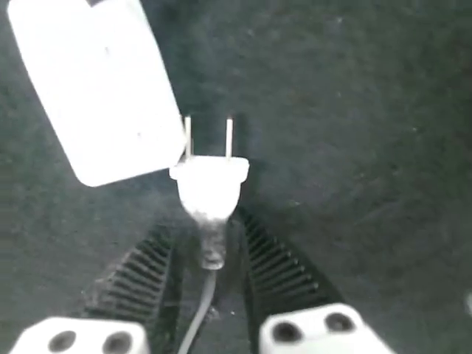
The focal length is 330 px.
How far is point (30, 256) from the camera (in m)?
0.132
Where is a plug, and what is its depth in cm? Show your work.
Pixel: (209, 180)
Edges: (177, 182), (238, 199)
Size in pixels = √((238 − 177)² + (199 − 182)²) = 63 px
Actual size ≈ 2.1 cm
Distance = focal length × actual size ÷ size in pixels = 330 × 2.1 ÷ 63 = 11.0 cm
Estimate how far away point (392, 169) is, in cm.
11.4
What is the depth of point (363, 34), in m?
0.097
